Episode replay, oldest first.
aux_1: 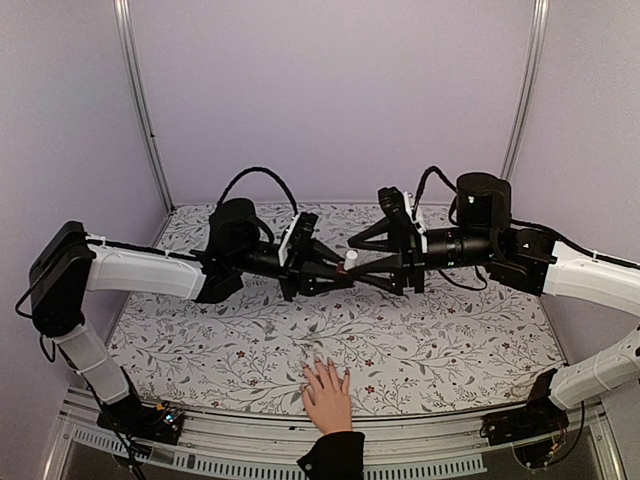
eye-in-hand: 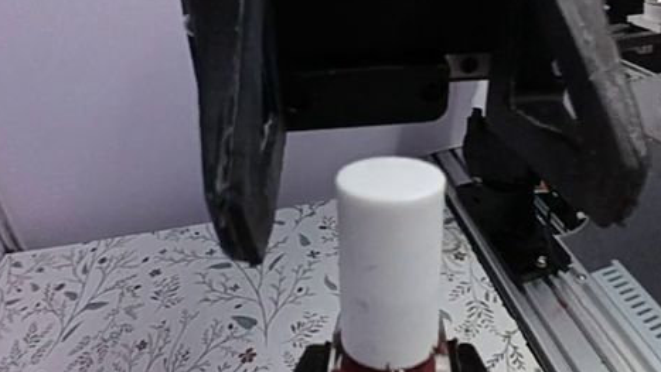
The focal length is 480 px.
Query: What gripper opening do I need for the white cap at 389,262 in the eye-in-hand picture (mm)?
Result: around 14mm
